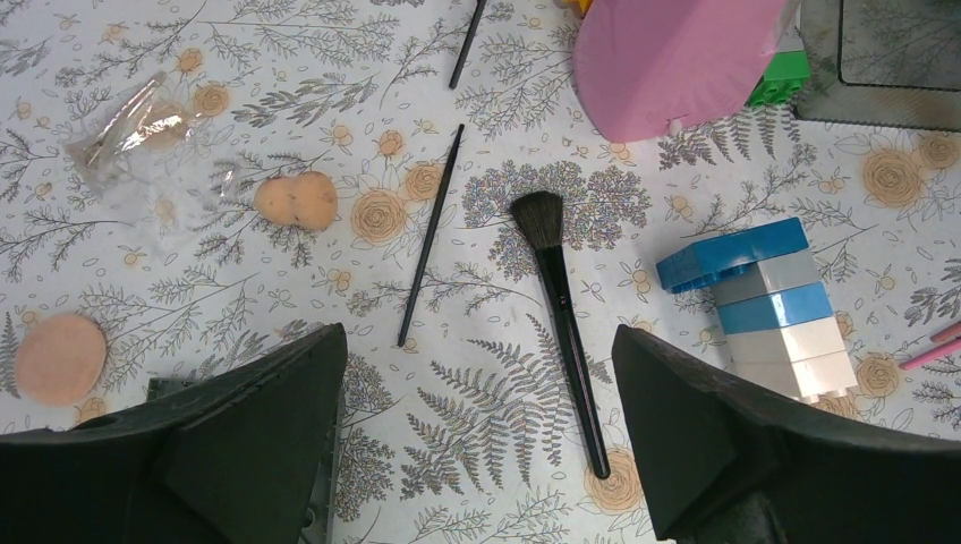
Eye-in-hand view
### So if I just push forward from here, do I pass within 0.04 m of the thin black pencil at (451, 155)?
No

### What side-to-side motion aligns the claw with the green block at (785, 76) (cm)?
Roughly 20.6 cm right.

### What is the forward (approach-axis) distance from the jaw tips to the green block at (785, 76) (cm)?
The green block at (785, 76) is 23.2 cm ahead.

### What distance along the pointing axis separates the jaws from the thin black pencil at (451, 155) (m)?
The thin black pencil at (451, 155): 0.211 m.

